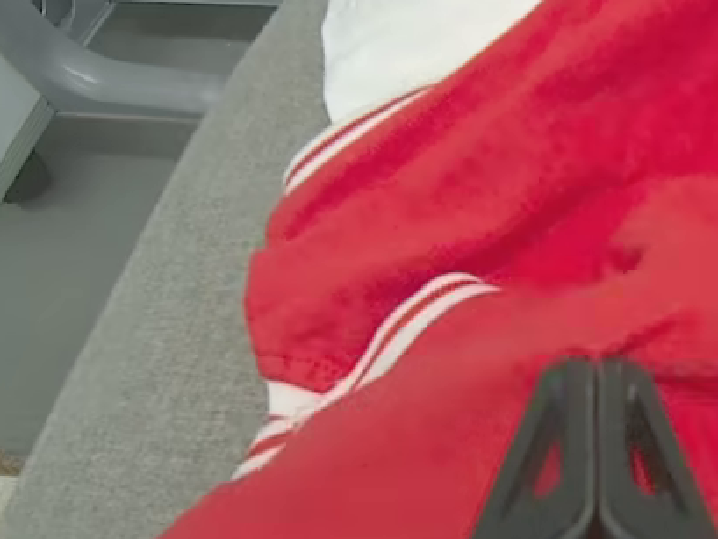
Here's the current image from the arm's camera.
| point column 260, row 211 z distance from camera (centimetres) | 24.4 |
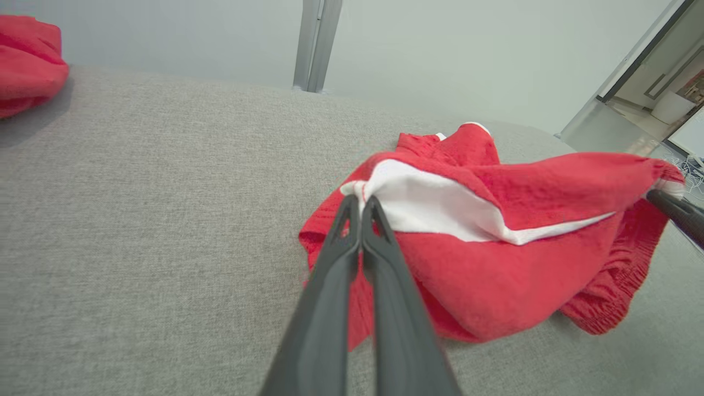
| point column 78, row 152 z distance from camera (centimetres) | 18.4 |
